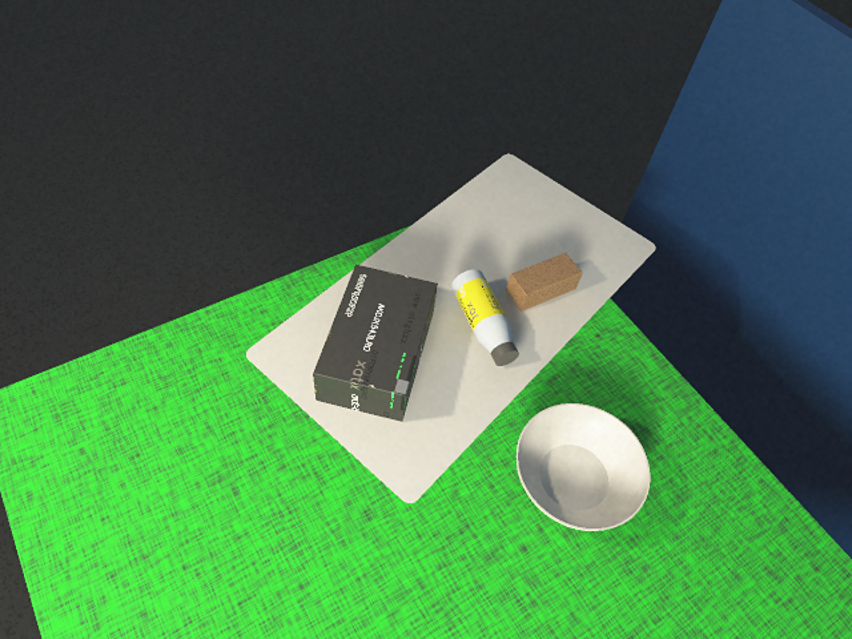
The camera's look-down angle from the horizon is 54 deg.
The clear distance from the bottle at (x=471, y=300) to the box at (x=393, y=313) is 1.2 inches.
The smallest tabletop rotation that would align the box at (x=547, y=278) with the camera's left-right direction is 28 deg.
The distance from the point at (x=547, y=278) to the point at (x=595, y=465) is 9.3 inches.
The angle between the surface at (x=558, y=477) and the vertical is 90 deg.
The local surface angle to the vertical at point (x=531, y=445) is 45 deg.
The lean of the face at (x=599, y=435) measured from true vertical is 47 deg.
